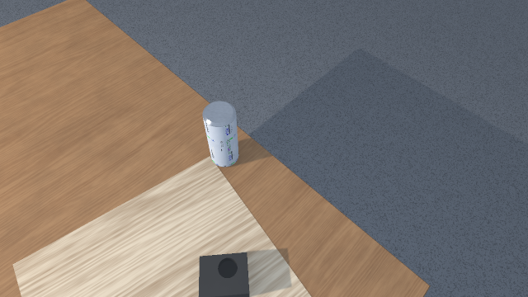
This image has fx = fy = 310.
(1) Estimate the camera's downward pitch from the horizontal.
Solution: About 57 deg
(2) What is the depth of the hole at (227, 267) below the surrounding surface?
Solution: About 2 centimetres
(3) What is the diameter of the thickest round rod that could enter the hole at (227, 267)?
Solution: About 3 centimetres
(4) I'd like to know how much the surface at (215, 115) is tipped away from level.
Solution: About 0 deg
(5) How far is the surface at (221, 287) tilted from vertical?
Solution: About 90 deg
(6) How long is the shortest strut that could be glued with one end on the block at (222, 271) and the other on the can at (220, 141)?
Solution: About 17 centimetres
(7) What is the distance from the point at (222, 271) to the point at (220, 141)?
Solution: About 20 centimetres
